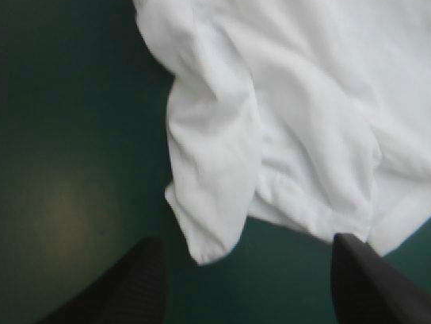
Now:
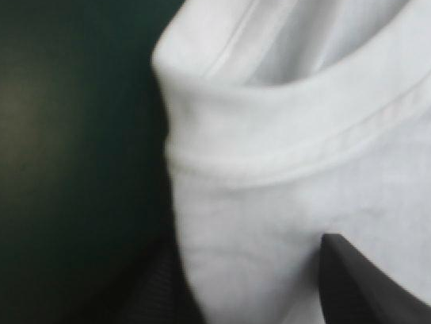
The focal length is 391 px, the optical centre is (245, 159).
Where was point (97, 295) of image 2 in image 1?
on the gripper
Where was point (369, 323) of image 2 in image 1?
on the gripper
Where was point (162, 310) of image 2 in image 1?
on the gripper
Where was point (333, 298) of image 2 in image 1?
on the gripper
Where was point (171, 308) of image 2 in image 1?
on the gripper
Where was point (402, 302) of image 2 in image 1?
on the gripper
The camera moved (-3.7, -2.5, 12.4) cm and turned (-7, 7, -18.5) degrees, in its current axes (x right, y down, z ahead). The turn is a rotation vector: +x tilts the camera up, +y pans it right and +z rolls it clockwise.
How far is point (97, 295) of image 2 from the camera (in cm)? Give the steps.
Match in image 1: it moves with the camera, so can't triangulate
Depth by eye ≈ 8.5 cm
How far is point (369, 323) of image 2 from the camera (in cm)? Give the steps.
Match in image 1: it moves with the camera, so can't triangulate
Depth by eye ≈ 7.8 cm
